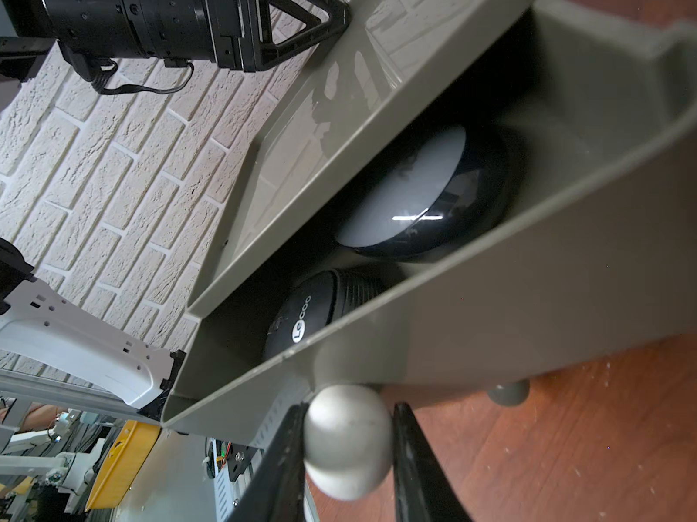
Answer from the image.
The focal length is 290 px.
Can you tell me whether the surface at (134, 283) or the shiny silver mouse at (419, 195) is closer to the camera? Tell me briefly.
Going with the shiny silver mouse at (419, 195).
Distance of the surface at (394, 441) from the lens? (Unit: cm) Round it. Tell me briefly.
Roughly 9 cm from the viewpoint.
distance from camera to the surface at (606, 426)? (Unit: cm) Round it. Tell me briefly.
Approximately 17 cm.
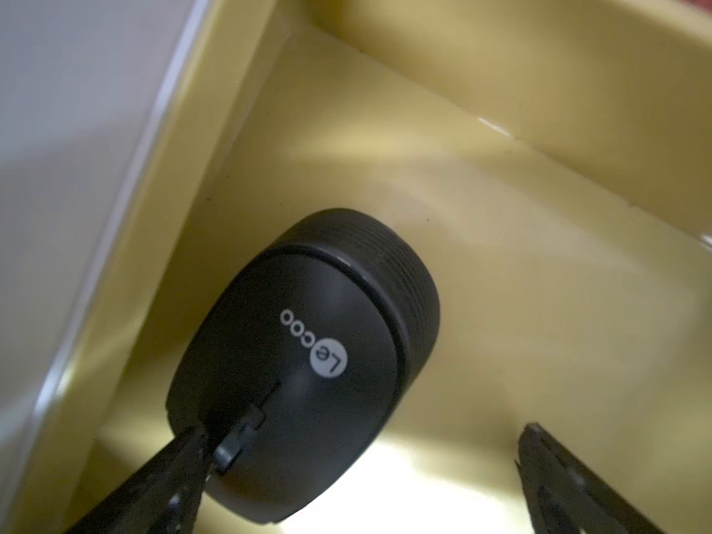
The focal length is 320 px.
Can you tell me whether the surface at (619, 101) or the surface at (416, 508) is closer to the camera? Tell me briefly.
Going with the surface at (619, 101).
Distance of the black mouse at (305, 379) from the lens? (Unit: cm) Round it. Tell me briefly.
Roughly 9 cm from the viewpoint.
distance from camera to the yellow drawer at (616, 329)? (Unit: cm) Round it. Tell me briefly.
Approximately 10 cm.
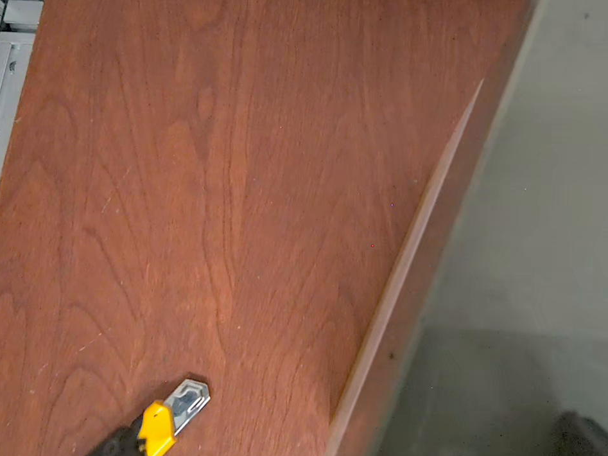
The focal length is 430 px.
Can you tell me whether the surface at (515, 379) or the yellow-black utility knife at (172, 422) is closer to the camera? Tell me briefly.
Going with the surface at (515, 379).
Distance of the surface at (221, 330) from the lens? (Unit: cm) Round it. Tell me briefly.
Roughly 32 cm from the viewpoint.
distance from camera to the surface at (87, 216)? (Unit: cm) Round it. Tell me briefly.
Approximately 35 cm.
